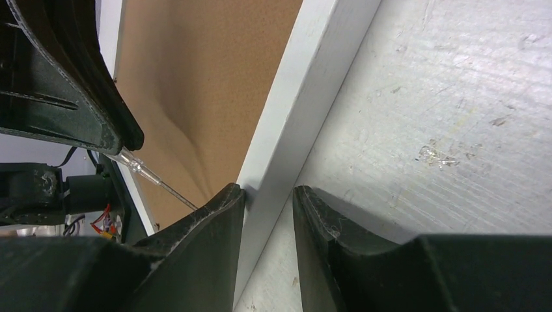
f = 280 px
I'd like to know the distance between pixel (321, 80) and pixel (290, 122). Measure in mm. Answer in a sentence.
Pixel (321, 80) and pixel (290, 122) sit about 23 mm from each other.
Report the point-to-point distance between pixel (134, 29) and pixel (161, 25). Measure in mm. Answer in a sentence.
Between pixel (134, 29) and pixel (161, 25), the distance is 81 mm.
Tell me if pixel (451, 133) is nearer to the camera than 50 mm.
No.
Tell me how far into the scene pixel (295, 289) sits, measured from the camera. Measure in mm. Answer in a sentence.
Relative to the camera, pixel (295, 289) sits at a depth of 158 mm.
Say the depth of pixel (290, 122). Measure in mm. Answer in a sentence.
Seen from the camera, pixel (290, 122) lies at a depth of 129 mm.
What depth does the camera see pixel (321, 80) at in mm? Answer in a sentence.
Relative to the camera, pixel (321, 80) sits at a depth of 124 mm.
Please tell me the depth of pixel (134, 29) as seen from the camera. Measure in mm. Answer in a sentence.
The depth of pixel (134, 29) is 318 mm.
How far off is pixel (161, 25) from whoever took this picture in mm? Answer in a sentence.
From where the picture was taken, pixel (161, 25) is about 261 mm away.
